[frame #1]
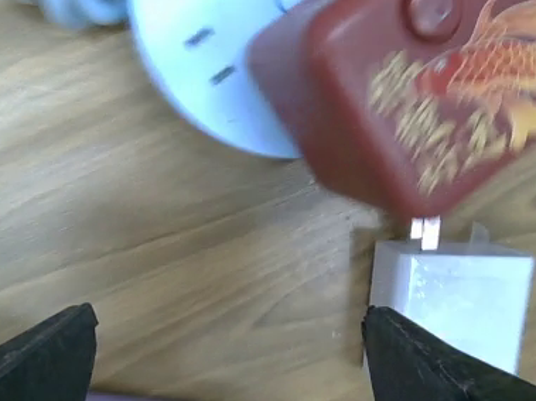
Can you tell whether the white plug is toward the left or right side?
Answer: right
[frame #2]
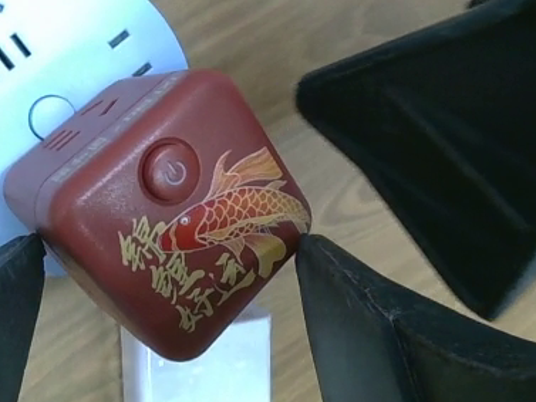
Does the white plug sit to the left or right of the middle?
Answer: left
